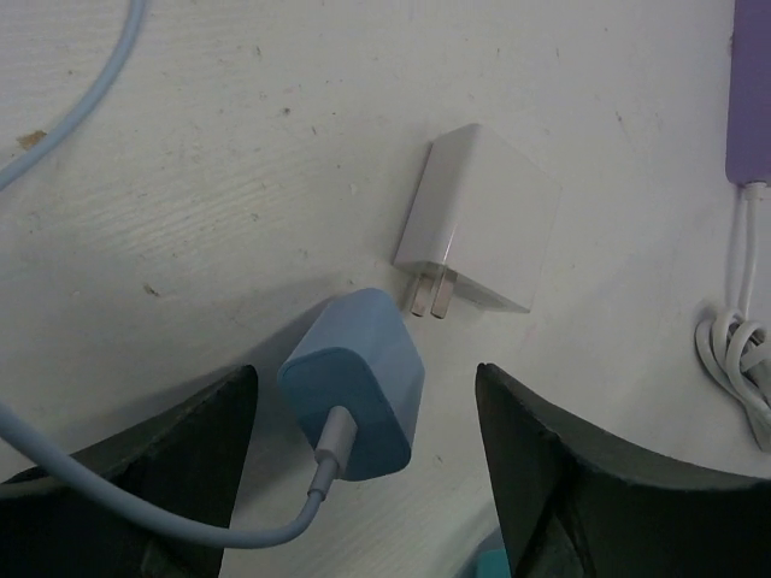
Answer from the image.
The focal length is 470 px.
Question: Placing cropped thumbnails of the purple power strip and the white charger side by side in their original left-to-right order, which would be at the left end, the purple power strip or the white charger?
[A] the purple power strip
[B] the white charger
Answer: B

Question: If the purple power strip were knocked directly away from the white charger, would it slide toward the right or left edge of the picture?
[A] left
[B] right
Answer: B

Question: If the white charger and the purple power strip swapped places, would the white charger end up closer to the camera than it is now?
[A] yes
[B] no
Answer: B

